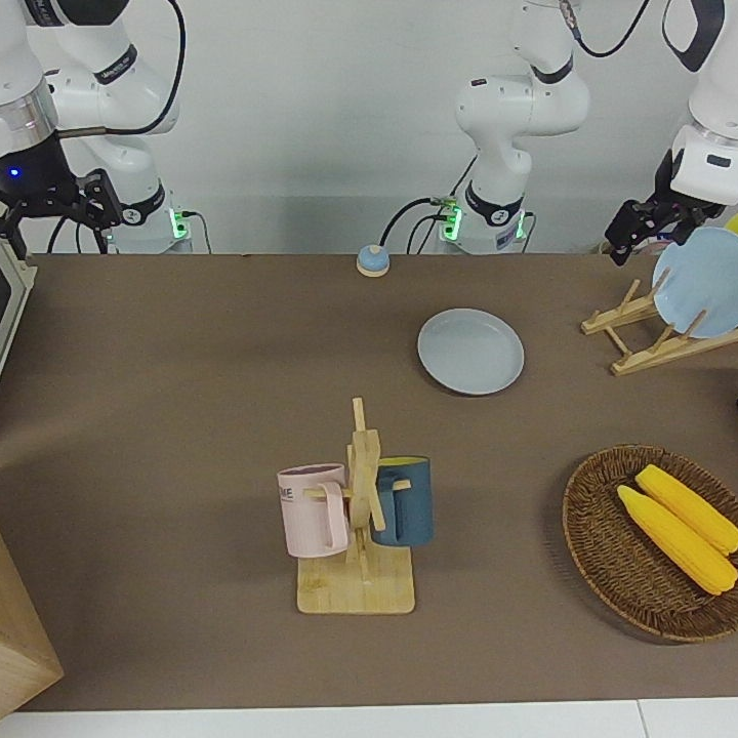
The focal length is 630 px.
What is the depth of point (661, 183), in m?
0.709
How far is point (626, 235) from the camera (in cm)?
74.2
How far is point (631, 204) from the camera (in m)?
0.726
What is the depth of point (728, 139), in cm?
61.5
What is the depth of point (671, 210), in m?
0.734
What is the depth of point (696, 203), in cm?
69.5
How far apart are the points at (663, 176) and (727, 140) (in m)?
0.088
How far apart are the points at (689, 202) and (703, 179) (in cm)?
8.1
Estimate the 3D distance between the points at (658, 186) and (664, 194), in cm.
1.3
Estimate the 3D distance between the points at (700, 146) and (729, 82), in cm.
6.4
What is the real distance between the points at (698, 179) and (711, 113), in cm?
6.3
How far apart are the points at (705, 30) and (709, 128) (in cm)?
8.9
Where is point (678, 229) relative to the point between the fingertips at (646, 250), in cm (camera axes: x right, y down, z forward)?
3.8, -2.7, -0.6
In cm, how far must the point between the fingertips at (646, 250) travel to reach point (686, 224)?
5.4
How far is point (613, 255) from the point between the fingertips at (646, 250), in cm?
5.6
